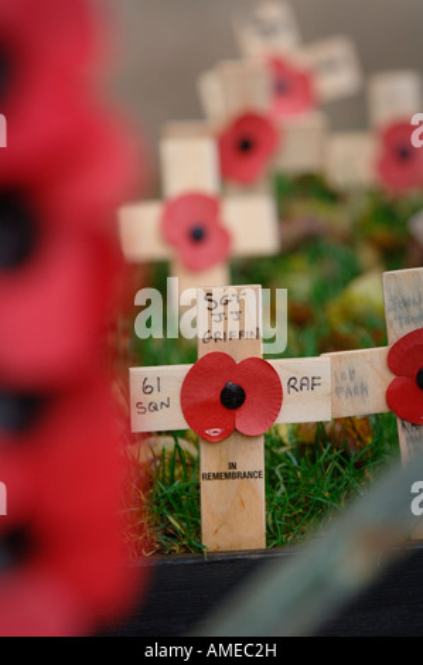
Query: For the log: distance between the poppy petal located at (208, 396) and the cross horizontal arm located at (171, 378)?
A. 0.3 inches
B. 0.7 inches
C. 1.6 inches
D. 3.4 inches
Result: B.
Query: For the log: distance between the wooden stake in ground located at (235, 450) and pixel (26, 81)?
A. 9.9 inches
B. 6.5 inches
Result: A.
Query: For the log: distance between pixel (13, 207) and pixel (297, 399)?
A. 10.0 inches
B. 85.3 inches
C. 41.7 inches
D. 20.4 inches
Result: A.
Query: Tell me: pixel (20, 442) or the cross horizontal arm located at (171, 378), which is nearer the camera?
A. pixel (20, 442)
B. the cross horizontal arm located at (171, 378)
Result: A.
Query: What's the camera's distance to the wooden stake in ground located at (235, 450)?
A. 10.7 inches
B. 17.4 inches
Result: B.
Query: Which of pixel (26, 81) and pixel (297, 399) is the camera farther from?
A. pixel (26, 81)
B. pixel (297, 399)
Result: B.
